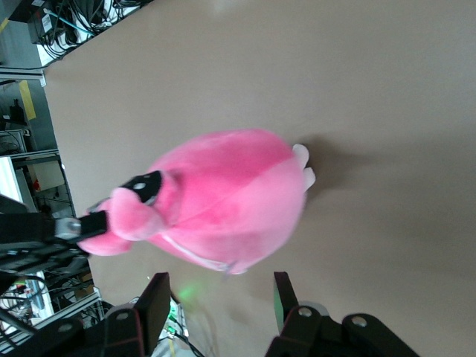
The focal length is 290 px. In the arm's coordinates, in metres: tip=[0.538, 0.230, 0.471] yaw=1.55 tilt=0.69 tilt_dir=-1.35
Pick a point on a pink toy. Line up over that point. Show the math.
Pink toy: pixel (224, 199)
Where the gripper would land: (395, 156)
Error right in the image ≈ -0.092 m
Error up in the image ≈ 0.001 m
Image right, in the arm's axes = (cos(yaw), sin(yaw)) = (cos(1.55), sin(1.55)) = (0.021, 1.000)
Image up, in the arm's axes = (-sin(yaw), cos(yaw)) = (-1.000, 0.021)
Move = error right × image right + error up × image up = -0.092 × (0.021, 1.000) + 0.001 × (-1.000, 0.021) = (-0.003, -0.092) m
Target = tip + move = (0.538, 0.230) + (-0.003, -0.092) = (0.535, 0.138) m
Length of the move = √((-0.003)² + (-0.092)²) = 0.092 m
Lined up before the move (within 0.02 m)? 0.092 ≥ 0.02, so no
